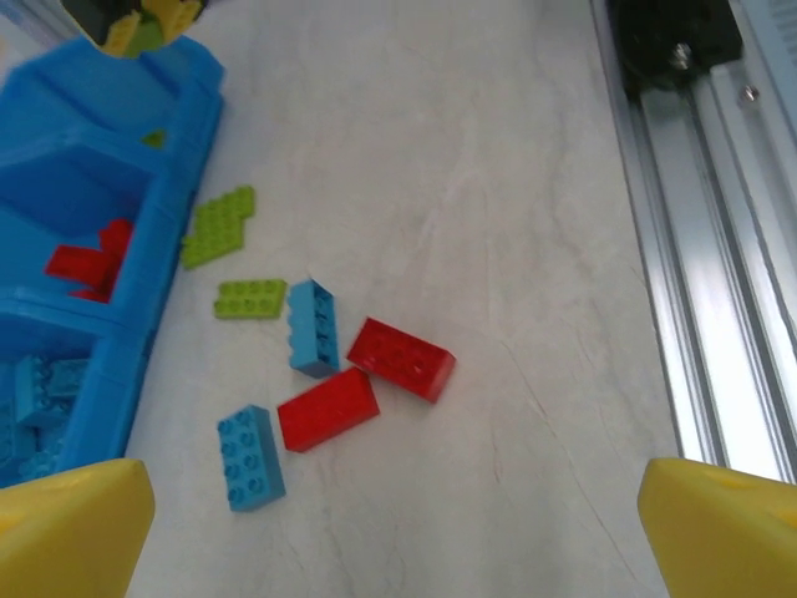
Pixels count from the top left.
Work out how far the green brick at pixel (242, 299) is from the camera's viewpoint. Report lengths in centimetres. About 40cm from the camera.
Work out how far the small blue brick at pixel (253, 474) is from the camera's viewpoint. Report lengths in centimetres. About 32cm from the camera.
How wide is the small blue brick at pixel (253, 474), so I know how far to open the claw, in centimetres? My estimate is 4cm.
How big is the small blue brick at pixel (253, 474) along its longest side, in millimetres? That's around 65mm.
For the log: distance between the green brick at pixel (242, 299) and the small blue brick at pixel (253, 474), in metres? roughly 0.14m
